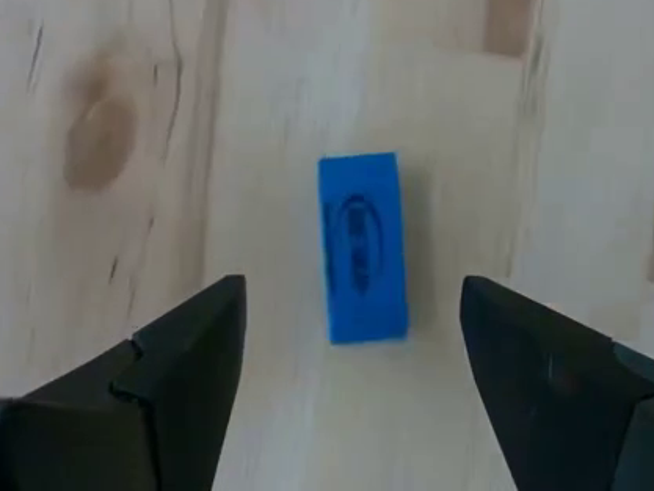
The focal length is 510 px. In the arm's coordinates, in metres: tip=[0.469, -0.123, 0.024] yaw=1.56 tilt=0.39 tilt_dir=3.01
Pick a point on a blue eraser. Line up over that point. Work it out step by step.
Blue eraser: at (361, 190)
Going straight down, the gripper lands at: (351, 289)
Gap right in the image ≈ 0.003 m
Gap up in the image ≈ 0.026 m
Image right, in the arm's axes = (cos(yaw), sin(yaw)) = (cos(1.56), sin(1.56)) = (0.011, 1.000)
Image up, in the arm's axes = (-sin(yaw), cos(yaw)) = (-1.000, 0.011)
Move = gap right · image right + gap up · image up = 0.003 · (0.011, 1.000) + 0.026 · (-1.000, 0.011) = (-0.026, 0.003) m
Target = tip + move = (0.469, -0.123) + (-0.026, 0.003) = (0.443, -0.120) m
Distance to move = √((-0.026)² + 0.003²) = 0.026 m
Lined up before moving (within 0.02 m)? 0.026 ≥ 0.02, so no
